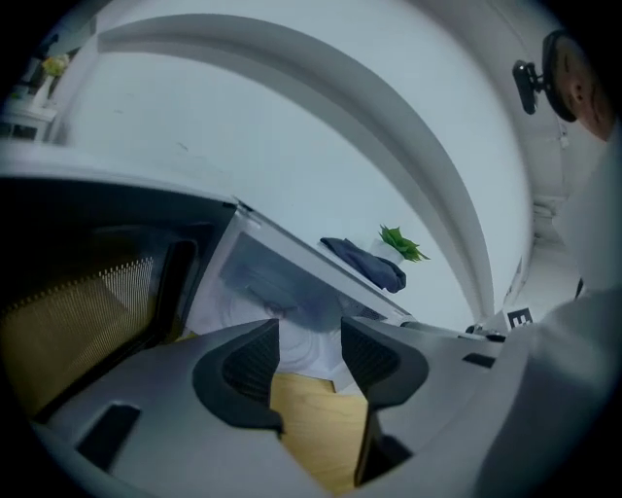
Which of point (x=374, y=278) and point (x=356, y=287) is at the greater distance from the camera? point (x=374, y=278)
distance from camera to point (x=361, y=285)? 20.6 cm
Guess how far point (x=416, y=148) is from the lens. 39.6 cm
the depth at point (x=416, y=240)? 55.6 cm
Give me the range from the camera to point (x=403, y=234). 53.9 cm
